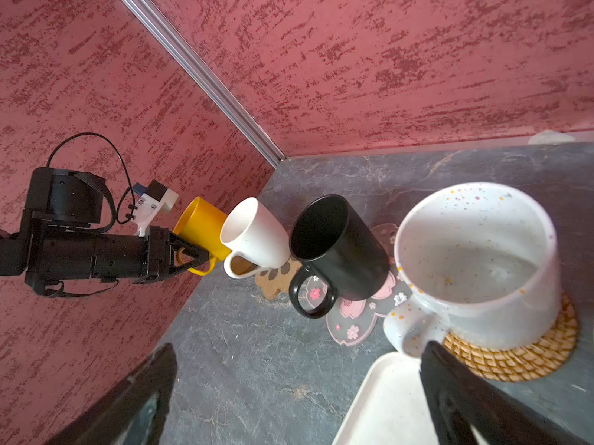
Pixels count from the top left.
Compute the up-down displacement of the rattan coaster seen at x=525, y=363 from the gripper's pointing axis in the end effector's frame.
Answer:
From the hand camera's perspective, the rattan coaster seen at x=525, y=363 is offset from the gripper centerline by 0.086 m down.
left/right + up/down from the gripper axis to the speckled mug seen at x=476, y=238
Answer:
In gripper coordinates, pointing the fingers straight at the speckled mug seen at x=476, y=238 calls for a shift of 0.162 m right and 0.028 m down.
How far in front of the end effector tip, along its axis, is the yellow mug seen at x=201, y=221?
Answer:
In the gripper's forward direction, the gap from the tips to the yellow mug seen at x=201, y=221 measures 0.303 m.
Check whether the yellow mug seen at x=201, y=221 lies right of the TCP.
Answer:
no
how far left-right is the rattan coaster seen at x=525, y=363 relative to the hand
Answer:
The lateral offset of the rattan coaster seen at x=525, y=363 from the gripper fingertips is 0.172 m right.
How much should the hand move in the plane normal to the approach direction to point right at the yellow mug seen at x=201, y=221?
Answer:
To line the gripper up with the yellow mug seen at x=201, y=221 in its own frame, it should move 0.149 m left and 0.105 m down.
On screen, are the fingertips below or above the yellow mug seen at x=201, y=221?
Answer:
The fingertips appear below the yellow mug seen at x=201, y=221 in the frame.
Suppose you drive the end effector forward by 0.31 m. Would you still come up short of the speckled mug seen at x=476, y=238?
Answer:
no
